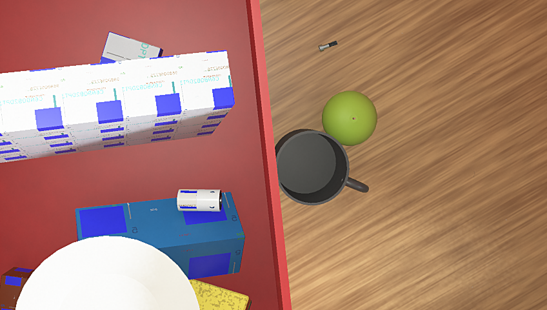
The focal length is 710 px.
Input: Tell me the distance between the spot at pixel (380, 102) and the battery at (199, 200).
Output: 278 millimetres
Input: Check: the mug at (313, 167) nearer than 500 millimetres to camera?
Output: No
Input: Tell me the distance from the camera to the battery at (199, 200).
Output: 833 millimetres
Input: Taking depth into account, what's the distance between the spot at pixel (408, 22) and the mug at (313, 167)?
Output: 227 millimetres
Input: Depth of the spot at pixel (46, 149) from the viewer?
Output: 803 millimetres
Input: How far off is the spot at pixel (258, 152) from whoever took this picture?
Output: 928 millimetres
Input: Find the depth of the spot at pixel (63, 221).
Output: 922 millimetres
